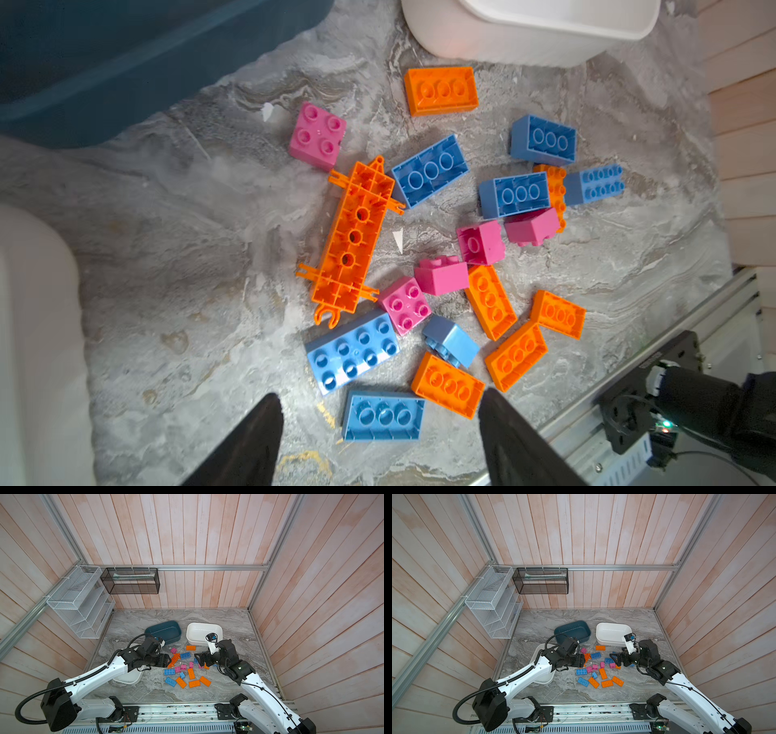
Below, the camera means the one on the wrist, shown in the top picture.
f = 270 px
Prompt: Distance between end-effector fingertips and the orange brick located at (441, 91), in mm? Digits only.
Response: 233

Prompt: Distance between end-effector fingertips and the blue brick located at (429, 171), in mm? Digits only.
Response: 175

